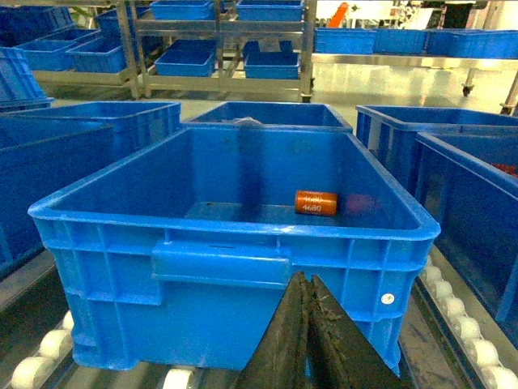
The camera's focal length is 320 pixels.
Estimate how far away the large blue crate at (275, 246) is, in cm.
25.8
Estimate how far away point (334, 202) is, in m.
0.637
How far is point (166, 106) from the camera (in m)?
0.986
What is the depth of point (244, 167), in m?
0.672
